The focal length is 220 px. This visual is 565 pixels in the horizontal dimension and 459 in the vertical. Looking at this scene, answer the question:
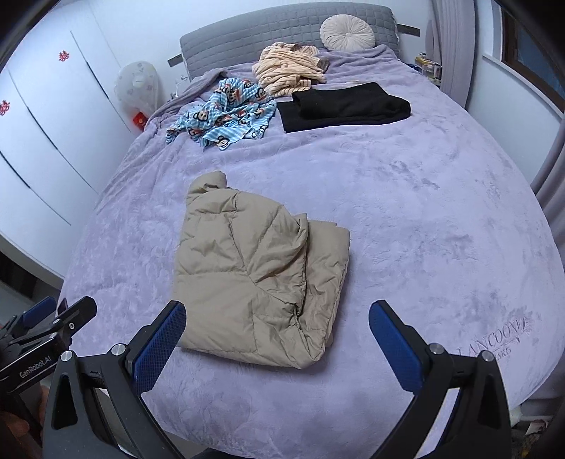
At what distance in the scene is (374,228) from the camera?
1.361 feet

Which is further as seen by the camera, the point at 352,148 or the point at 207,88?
the point at 207,88

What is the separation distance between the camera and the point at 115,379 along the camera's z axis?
0.049 m

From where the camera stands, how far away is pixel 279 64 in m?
0.800

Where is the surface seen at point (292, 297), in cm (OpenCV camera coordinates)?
(2.1, 7.8, 29.6)

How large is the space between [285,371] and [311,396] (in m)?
0.060

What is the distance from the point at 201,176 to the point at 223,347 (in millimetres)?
351

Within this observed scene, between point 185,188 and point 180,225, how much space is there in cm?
14.9

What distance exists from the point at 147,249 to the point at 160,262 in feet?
0.253

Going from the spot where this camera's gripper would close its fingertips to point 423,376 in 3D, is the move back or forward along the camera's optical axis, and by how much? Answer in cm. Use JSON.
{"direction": "back", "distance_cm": 7.5}

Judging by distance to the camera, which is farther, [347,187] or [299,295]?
[347,187]

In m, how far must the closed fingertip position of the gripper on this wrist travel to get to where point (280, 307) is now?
0.167

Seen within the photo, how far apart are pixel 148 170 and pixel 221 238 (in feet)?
2.015

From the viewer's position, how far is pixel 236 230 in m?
0.349

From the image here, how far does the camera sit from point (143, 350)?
2.67 inches

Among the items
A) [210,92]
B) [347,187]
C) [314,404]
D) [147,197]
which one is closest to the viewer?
[314,404]

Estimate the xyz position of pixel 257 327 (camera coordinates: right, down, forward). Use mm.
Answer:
(-26, 114, 275)

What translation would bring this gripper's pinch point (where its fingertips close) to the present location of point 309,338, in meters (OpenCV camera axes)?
(0.040, 0.088, 0.131)

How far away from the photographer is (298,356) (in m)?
0.244

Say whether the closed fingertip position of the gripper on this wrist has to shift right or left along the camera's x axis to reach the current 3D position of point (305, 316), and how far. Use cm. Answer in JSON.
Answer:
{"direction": "right", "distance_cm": 4.0}

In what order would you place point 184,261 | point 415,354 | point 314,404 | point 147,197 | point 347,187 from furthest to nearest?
point 147,197 > point 347,187 > point 184,261 > point 314,404 > point 415,354

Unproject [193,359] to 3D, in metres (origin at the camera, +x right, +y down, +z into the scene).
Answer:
(-0.153, 0.217, 0.340)

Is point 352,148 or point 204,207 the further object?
point 352,148

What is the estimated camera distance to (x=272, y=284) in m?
0.313

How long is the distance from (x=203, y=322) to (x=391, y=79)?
125.0cm

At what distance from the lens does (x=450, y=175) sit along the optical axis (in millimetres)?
427

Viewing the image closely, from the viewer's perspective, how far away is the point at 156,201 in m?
0.624
